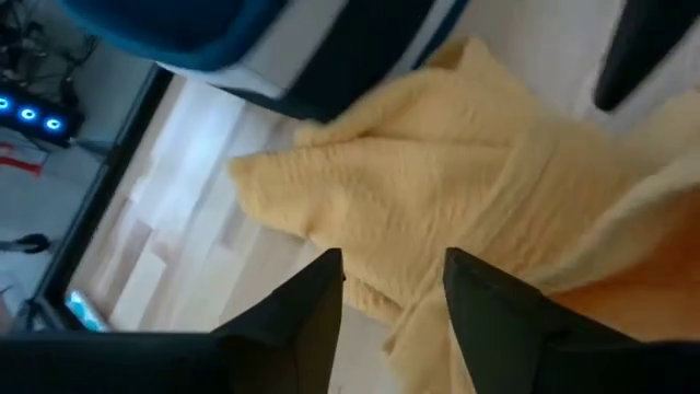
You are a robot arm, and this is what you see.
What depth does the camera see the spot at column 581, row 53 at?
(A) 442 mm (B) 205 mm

B

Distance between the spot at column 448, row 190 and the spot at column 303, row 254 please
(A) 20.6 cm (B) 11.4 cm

B

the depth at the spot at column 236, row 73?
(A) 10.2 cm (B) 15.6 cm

B

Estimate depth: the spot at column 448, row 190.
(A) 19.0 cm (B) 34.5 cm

A

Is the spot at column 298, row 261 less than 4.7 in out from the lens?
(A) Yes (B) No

B

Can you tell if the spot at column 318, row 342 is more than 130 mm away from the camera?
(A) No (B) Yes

A

